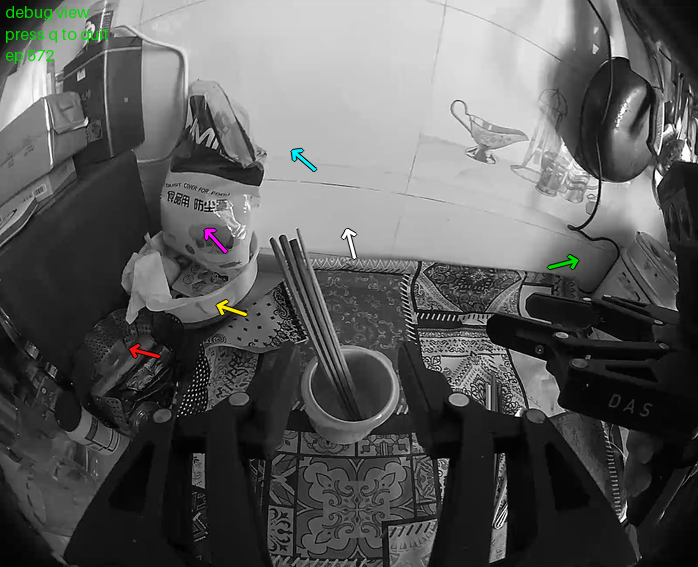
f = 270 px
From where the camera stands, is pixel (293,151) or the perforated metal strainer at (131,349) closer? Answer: The perforated metal strainer at (131,349), I think.
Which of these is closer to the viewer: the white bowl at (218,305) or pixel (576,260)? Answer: The white bowl at (218,305) is closer to the camera.
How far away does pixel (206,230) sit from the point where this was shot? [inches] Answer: Approximately 11.1 inches.
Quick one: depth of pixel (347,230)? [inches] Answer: Roughly 16.6 inches.
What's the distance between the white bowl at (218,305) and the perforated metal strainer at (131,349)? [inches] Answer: Roughly 5.4 inches in a straight line.
